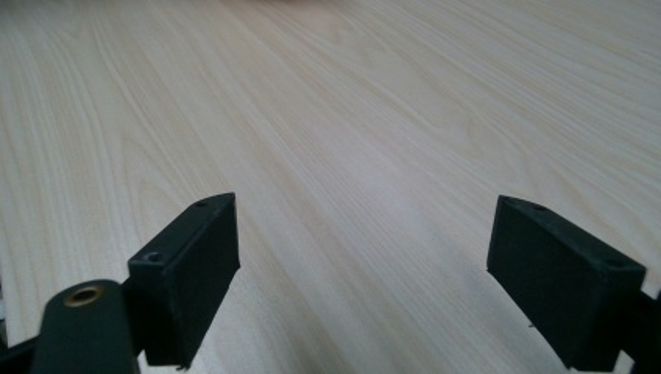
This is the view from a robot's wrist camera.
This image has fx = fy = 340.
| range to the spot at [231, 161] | 7.4in |
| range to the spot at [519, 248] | 3.4in |
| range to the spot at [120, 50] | 10.1in |
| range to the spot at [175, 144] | 7.8in |
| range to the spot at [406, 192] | 7.0in |
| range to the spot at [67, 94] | 8.8in |
